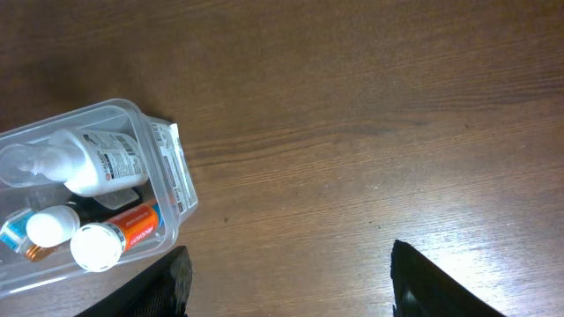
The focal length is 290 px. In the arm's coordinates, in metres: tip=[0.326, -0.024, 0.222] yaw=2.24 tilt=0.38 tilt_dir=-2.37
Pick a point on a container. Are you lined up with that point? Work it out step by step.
Container: pixel (115, 115)
Where the gripper would land: (288, 177)
Offset right in the picture ≈ -0.144 m
Offset up in the picture ≈ 0.061 m
Picture right, in the arm's axes = (cos(yaw), sin(yaw)) = (cos(2.24), sin(2.24)) = (-0.620, 0.784)
Picture up, in the arm's axes = (-sin(yaw), cos(yaw)) = (-0.784, -0.620)
Move = offset right × picture right + offset up × picture up = -0.144 × (-0.620, 0.784) + 0.061 × (-0.784, -0.620) = (0.041, -0.151) m
New position = tip + move = (0.326, -0.024) + (0.041, -0.151) = (0.367, -0.175) m
Distance to move = √(0.041² + (-0.151)²) = 0.156 m
Lined up (within 0.02 m)? 0.156 ≥ 0.02, so no
